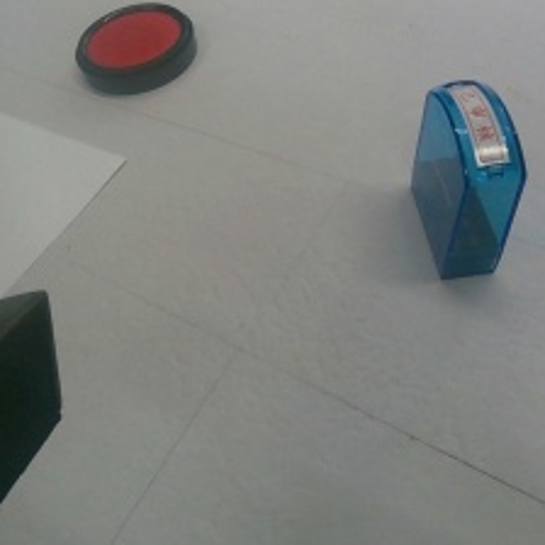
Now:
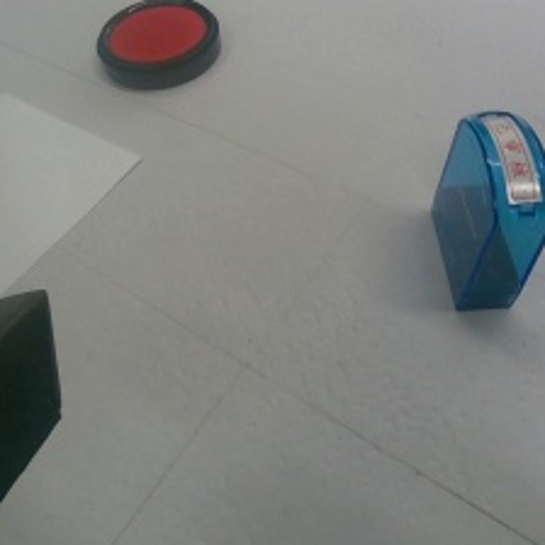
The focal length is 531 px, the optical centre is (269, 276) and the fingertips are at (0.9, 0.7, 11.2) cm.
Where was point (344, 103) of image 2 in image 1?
[320, 91]
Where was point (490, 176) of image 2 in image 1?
[458, 144]
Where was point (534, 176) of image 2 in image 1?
[500, 138]
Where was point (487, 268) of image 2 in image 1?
[466, 236]
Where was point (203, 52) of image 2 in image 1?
[179, 53]
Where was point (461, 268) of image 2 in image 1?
[441, 239]
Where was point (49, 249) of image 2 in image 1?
[42, 253]
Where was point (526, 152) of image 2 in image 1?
[491, 116]
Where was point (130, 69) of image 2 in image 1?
[109, 75]
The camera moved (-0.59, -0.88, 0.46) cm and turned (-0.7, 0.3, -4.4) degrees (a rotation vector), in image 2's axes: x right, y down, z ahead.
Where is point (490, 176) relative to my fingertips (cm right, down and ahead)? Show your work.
Match in image 1: (458, 144)
Lens distortion: small
Corrected for the turn = (458, 144) rotated by (0.7, -0.3, 4.4) degrees = (465, 152)
Disparity in x = 465 − 490 = -25 px
Pixels from centre = 465 − 269 = 196 px
Depth = (focal length × move right − pixels from centre × move ahead) / disparity = (531 × (-0.59) − 196 × 0.46) / (-25) = (-313.29 − 90.16) / (-25) = -403.45 / (-25) = 16.1 cm
Right of the camera = (x − centre x) × depth / focal length = (490 − 269) × 16.1 / 531 = 6.7 cm
Down from the camera = (y − centre y) × depth / focal length = (176 − 276) × 16.1 / 531 = -3.0 cm
From the fingertips = (right, down, depth) − fingertips = (6.7, -3.0, 16.1) − (0.9, 0.7, 11.2) = (5.8, -3.7, 4.9) cm
Between the fingers? no
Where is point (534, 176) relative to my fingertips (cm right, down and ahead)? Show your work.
Match in image 1: (500, 138)
Lens distortion: small
Corrected for the turn = (500, 138) rotated by (0.7, -0.3, 4.4) degrees = (508, 149)
Disparity in y = 149 − 176 = -27 px
Pixels from centre = 149 − 276 = -127 px
Depth = (focal length × move down − pixels from centre × move ahead) / disparity = (531 × (-0.88) − (-127) × 0.46) / (-27) = (-467.28 − (-58.42)) / (-27) = -408.86 / (-27) = 15.1 cm
Right of the camera = (x − centre x) × depth / focal length = (534 − 269) × 15.1 / 531 = 7.5 cm
Down from the camera = (y − centre y) × depth / focal length = (176 − 276) × 15.1 / 531 = -2.8 cm
From the fingertips = (right, down, depth) − fingertips = (7.5, -2.8, 15.1) − (0.9, 0.7, 11.2) = (6.6, -3.5, 3.9) cm
Between the fingers? no
